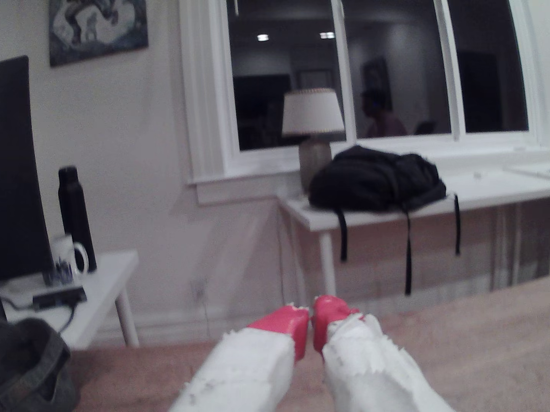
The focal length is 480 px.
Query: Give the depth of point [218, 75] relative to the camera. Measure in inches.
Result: 53.5 in
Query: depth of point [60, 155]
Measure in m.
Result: 1.340 m
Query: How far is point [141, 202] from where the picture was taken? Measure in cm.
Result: 141.3 cm
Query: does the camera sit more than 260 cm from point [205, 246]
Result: No
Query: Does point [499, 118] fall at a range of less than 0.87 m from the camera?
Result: No
